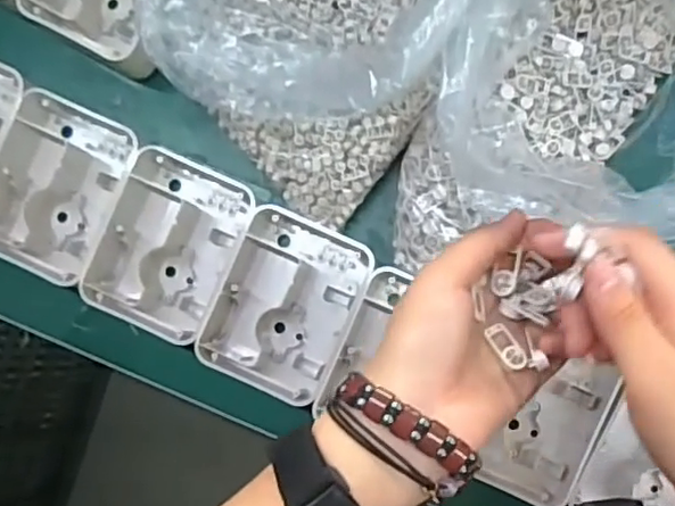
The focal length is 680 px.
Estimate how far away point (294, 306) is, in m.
0.50
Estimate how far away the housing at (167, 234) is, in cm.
52.4
